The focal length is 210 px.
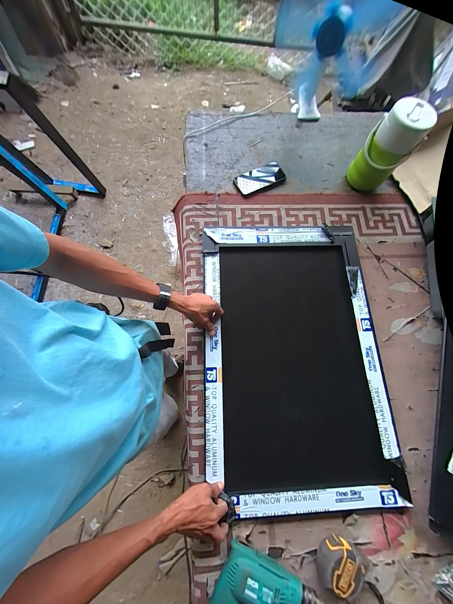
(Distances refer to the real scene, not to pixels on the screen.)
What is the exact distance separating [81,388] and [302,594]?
22.25 inches

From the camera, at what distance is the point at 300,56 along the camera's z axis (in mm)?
1604

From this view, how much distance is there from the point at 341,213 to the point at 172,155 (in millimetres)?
1454

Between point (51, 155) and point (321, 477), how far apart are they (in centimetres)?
236.7

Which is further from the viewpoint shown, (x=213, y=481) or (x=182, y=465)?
(x=182, y=465)

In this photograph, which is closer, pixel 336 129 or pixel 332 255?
pixel 332 255

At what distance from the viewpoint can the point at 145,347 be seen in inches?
16.30

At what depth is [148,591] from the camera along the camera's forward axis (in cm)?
99.3

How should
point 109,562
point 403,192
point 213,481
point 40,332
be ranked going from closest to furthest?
point 40,332
point 109,562
point 213,481
point 403,192

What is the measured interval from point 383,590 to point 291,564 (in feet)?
0.630

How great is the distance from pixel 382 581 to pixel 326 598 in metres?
0.125

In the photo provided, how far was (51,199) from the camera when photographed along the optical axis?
137.8 centimetres

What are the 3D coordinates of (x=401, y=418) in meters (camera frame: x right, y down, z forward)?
(0.436, 0.290, 0.533)

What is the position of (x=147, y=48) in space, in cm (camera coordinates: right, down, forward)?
(-64.7, -208.7, 175.4)

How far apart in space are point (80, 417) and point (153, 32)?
2724 mm

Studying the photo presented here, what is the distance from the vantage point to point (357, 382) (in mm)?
537

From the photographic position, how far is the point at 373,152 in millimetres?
598

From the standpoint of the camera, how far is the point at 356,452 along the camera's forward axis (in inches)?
19.63

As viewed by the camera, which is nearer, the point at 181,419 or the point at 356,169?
the point at 356,169

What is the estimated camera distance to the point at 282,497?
468 mm

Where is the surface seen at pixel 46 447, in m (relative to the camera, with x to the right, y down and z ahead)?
(-0.147, 0.119, 0.179)

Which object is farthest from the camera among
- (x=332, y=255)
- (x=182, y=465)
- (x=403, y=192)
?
(x=182, y=465)

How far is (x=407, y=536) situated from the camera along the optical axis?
1.554 feet
